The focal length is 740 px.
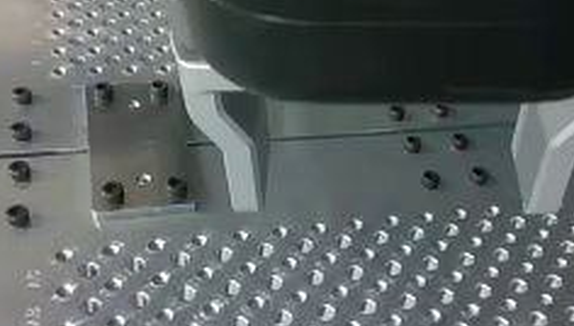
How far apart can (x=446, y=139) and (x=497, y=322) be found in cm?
12.9

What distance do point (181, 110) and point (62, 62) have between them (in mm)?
84

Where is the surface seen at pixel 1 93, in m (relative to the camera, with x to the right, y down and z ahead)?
(-0.157, -0.038, 0.423)

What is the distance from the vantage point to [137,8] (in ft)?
1.659

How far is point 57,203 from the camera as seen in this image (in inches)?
14.53

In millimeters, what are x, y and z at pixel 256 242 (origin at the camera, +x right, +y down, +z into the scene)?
(-15, 39, 364)

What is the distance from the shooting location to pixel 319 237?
1.213 ft

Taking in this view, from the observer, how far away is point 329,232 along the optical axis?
1.224 feet

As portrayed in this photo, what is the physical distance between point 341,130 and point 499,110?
0.109 metres

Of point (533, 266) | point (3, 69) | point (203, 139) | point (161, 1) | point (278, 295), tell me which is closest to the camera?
point (278, 295)

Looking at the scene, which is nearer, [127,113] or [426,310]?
[426,310]

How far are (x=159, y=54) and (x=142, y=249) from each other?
15.8cm

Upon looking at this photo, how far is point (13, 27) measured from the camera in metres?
0.469

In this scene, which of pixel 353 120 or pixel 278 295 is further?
pixel 353 120

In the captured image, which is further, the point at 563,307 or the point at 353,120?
the point at 353,120

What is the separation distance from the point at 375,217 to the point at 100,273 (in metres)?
0.139

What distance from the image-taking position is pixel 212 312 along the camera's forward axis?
1.090 ft

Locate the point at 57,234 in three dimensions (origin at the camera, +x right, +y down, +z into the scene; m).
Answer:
(-0.107, 0.033, 0.355)

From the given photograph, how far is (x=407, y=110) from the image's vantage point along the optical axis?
45.3 centimetres

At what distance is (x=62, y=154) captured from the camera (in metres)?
0.395

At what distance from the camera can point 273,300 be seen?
13.35 inches

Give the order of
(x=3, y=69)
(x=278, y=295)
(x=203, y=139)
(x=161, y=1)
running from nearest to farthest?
(x=278, y=295) → (x=203, y=139) → (x=3, y=69) → (x=161, y=1)

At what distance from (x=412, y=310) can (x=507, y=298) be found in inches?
1.97
